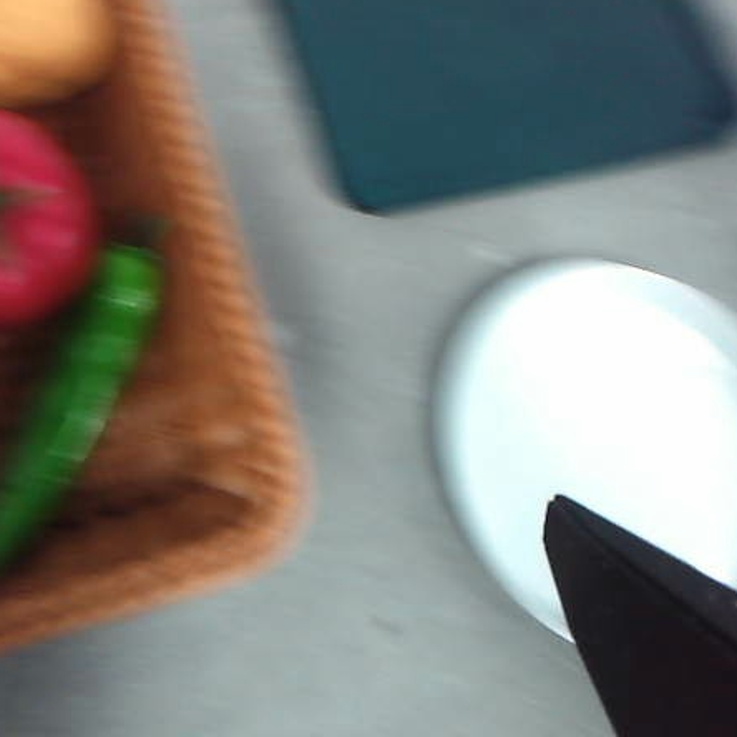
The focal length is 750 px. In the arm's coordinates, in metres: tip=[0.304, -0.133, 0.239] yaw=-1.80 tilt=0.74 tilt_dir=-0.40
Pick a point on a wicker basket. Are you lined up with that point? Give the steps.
Wicker basket: pixel (223, 440)
Going straight down, the gripper lands at: (206, 579)
Gap right in the image: about 0.007 m
Gap up in the image: about 0.054 m
Image right, in the arm's axes = (cos(yaw), sin(yaw)) = (cos(-1.80), sin(-1.80)) = (-0.227, -0.974)
Image up, in the arm's axes = (-sin(yaw), cos(yaw)) = (0.974, -0.227)
Move = gap right * image right + gap up * image up = 0.007 * (-0.227, -0.974) + 0.054 * (0.974, -0.227) = (0.051, -0.019) m
Target = tip + move = (0.304, -0.133) + (0.051, -0.019) = (0.355, -0.152) m
Distance to move = sqrt(0.051^2 + (-0.019)^2) = 0.054 m
Lined up (within 0.02 m)? 0.054 >= 0.02, so no
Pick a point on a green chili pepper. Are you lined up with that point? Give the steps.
Green chili pepper: pixel (73, 395)
Going straight down, the gripper lands at: (206, 579)
Gap right in the image: about -0.053 m
Gap up in the image: about 0.070 m
Image right, in the arm's axes = (cos(yaw), sin(yaw)) = (cos(-1.80), sin(-1.80)) = (-0.227, -0.974)
Image up, in the arm's axes = (-sin(yaw), cos(yaw)) = (0.974, -0.227)
Move = gap right * image right + gap up * image up = -0.053 * (-0.227, -0.974) + 0.070 * (0.974, -0.227) = (0.080, 0.036) m
Target = tip + move = (0.304, -0.133) + (0.080, 0.036) = (0.384, -0.097) m
Distance to move = sqrt(0.080^2 + 0.036^2) = 0.088 m
Lined up (within 0.02 m)? 0.088 >= 0.02, so no
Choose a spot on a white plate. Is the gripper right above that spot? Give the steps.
White plate: pixel (606, 424)
Going straight down, the gripper lands at: (206, 579)
Gap right in the image: about 0.199 m
Gap up in the image: about 0.077 m
Image right, in the arm's axes = (cos(yaw), sin(yaw)) = (cos(-1.80), sin(-1.80)) = (-0.227, -0.974)
Image up, in the arm's axes = (-sin(yaw), cos(yaw)) = (0.974, -0.227)
Move = gap right * image right + gap up * image up = 0.199 * (-0.227, -0.974) + 0.077 * (0.974, -0.227) = (0.030, -0.211) m
Target = tip + move = (0.304, -0.133) + (0.030, -0.211) = (0.334, -0.344) m
Distance to move = sqrt(0.030^2 + (-0.211)^2) = 0.213 m
Lined up (within 0.02 m)? 0.213 >= 0.02, so no
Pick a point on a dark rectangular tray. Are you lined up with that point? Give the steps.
Dark rectangular tray: pixel (498, 63)
Going straight down, the gripper lands at: (206, 579)
Gap right in the image: about 0.161 m
Gap up in the image: about 0.280 m
Image right, in the arm's axes = (cos(yaw), sin(yaw)) = (cos(-1.80), sin(-1.80)) = (-0.227, -0.974)
Image up, in the arm's axes = (-sin(yaw), cos(yaw)) = (0.974, -0.227)
Move = gap right * image right + gap up * image up = 0.161 * (-0.227, -0.974) + 0.280 * (0.974, -0.227) = (0.236, -0.220) m
Target = tip + move = (0.304, -0.133) + (0.236, -0.220) = (0.540, -0.353) m
Distance to move = sqrt(0.236^2 + (-0.220)^2) = 0.323 m
Lined up (within 0.02 m)? 0.323 >= 0.02, so no
